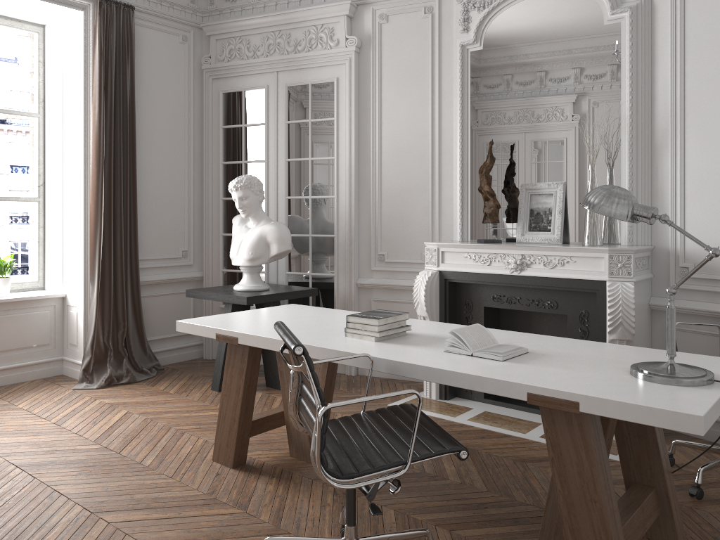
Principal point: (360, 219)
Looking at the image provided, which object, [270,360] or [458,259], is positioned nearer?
[458,259]

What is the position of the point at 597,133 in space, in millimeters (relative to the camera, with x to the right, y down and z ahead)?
(1593, -579, 4173)

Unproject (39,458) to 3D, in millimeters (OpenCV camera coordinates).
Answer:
(-1761, 1312, 3417)

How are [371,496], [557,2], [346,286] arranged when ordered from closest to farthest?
[371,496], [557,2], [346,286]

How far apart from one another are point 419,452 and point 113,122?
4156 millimetres

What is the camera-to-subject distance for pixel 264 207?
5.60 meters

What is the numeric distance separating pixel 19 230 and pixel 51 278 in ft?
9.80

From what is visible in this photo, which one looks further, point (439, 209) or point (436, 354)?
point (439, 209)

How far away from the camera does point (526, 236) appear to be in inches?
174

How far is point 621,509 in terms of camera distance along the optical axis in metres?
2.34

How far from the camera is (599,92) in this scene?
4.16 meters

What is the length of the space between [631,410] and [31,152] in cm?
536

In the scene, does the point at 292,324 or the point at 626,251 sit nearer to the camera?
the point at 292,324

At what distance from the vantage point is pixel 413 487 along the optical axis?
3.04 meters

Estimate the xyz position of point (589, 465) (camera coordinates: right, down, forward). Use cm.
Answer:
(76, 82, 207)

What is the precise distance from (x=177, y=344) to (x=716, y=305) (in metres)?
4.37

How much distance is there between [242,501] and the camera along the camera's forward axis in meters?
2.89

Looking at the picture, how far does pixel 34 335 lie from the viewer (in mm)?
5093

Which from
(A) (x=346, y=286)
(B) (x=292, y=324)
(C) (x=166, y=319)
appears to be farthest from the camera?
(C) (x=166, y=319)

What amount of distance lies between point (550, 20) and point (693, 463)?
9.66 ft

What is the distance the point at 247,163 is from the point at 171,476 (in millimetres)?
3094

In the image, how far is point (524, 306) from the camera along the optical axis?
423 cm

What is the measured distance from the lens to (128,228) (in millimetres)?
5190
